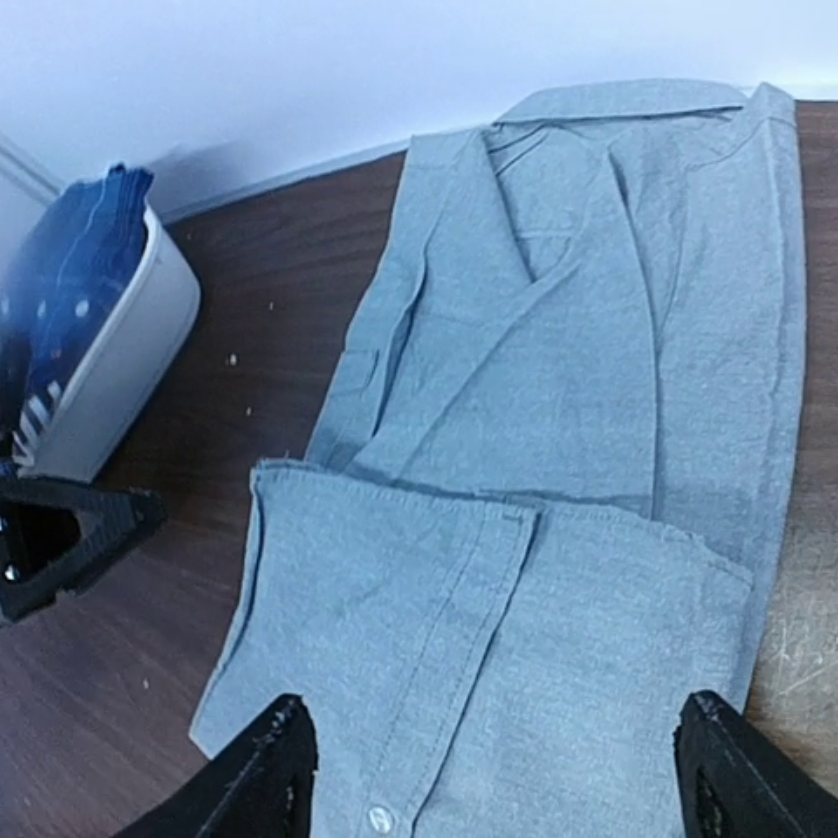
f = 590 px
If the white plastic basket at <130, 350> gets towed away from the middle of the image, which side goes first, right or left? left
Compared with panning right, does panning the camera left carry more or less chance of the white plastic basket at <130, 350> blocking the middle of the view? more
